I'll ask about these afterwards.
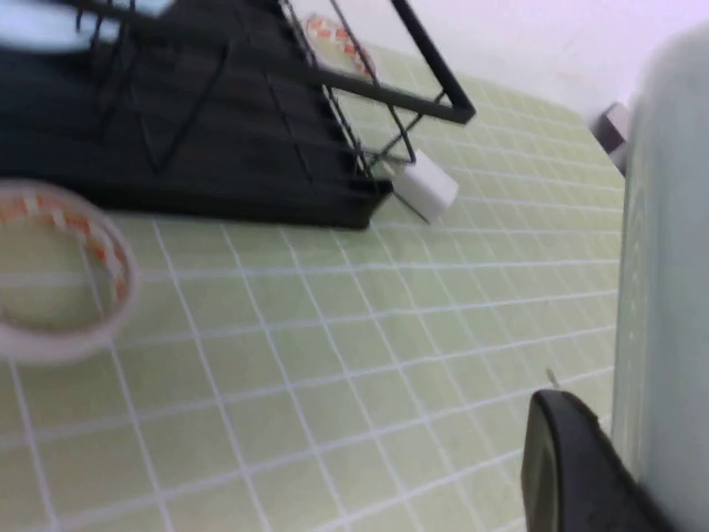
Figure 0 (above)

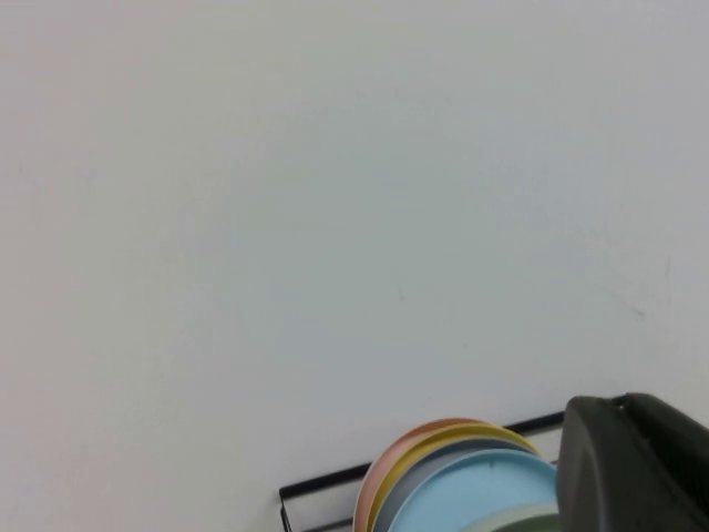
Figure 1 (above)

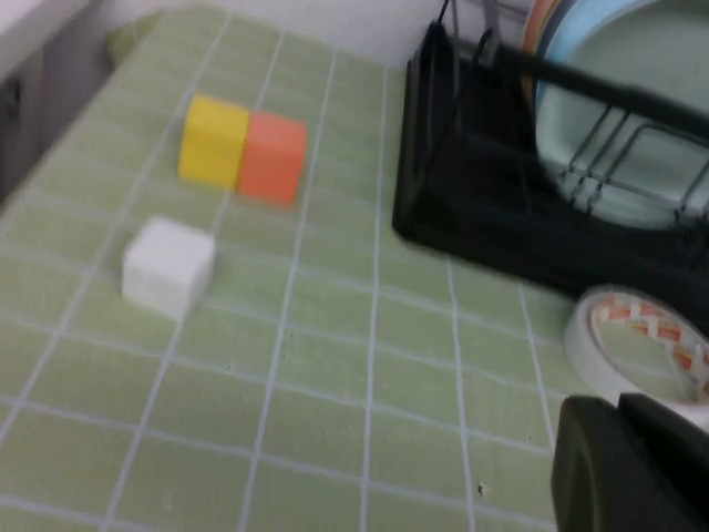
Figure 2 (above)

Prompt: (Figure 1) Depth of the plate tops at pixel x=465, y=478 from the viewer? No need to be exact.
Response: 56 cm.

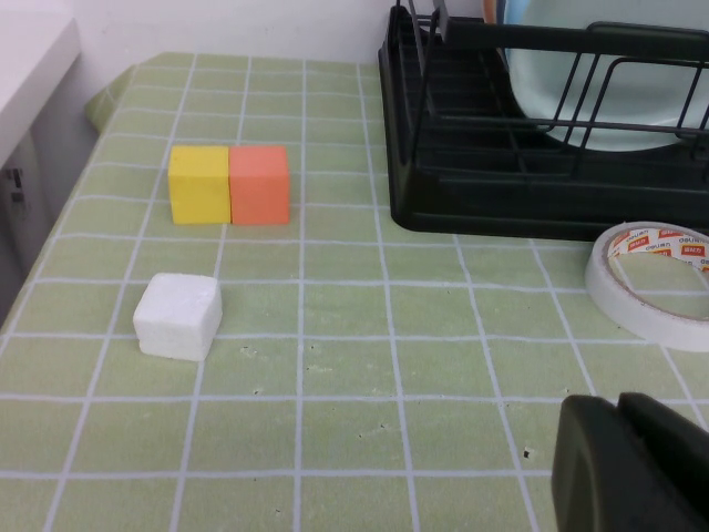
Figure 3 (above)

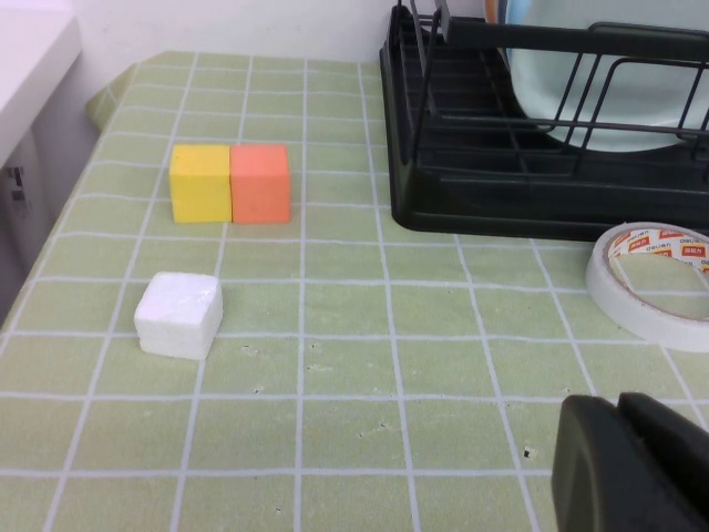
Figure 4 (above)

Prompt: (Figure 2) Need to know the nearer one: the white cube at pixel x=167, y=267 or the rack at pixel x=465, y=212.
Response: The white cube.

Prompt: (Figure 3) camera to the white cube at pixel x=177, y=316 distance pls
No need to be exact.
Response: 33 cm.

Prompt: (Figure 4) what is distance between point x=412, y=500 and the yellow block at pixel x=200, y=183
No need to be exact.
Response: 23 cm.

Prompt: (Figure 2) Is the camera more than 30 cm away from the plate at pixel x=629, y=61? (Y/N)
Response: Y.

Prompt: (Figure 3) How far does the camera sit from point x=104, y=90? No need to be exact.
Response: 66 cm.

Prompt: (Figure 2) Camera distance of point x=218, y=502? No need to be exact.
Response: 27 cm.

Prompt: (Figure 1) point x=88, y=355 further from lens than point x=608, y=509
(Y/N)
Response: Y.

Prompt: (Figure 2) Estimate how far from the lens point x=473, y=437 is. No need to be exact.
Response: 34 cm.

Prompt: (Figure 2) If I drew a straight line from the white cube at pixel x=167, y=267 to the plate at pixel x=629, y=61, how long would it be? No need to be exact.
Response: 36 cm.

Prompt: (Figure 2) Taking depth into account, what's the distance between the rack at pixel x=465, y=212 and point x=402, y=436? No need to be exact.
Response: 17 cm.

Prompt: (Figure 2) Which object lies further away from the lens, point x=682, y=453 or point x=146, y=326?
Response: Point x=146, y=326.

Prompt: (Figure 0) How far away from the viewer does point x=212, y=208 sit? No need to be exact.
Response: 45 cm.

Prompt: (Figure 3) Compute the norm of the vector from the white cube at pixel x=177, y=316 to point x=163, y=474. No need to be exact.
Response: 8 cm.

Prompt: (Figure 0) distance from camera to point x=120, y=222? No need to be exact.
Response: 41 cm.

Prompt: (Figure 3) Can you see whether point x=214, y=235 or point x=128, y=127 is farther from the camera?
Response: Point x=128, y=127.

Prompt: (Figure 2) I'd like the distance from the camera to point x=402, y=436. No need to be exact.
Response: 32 cm.

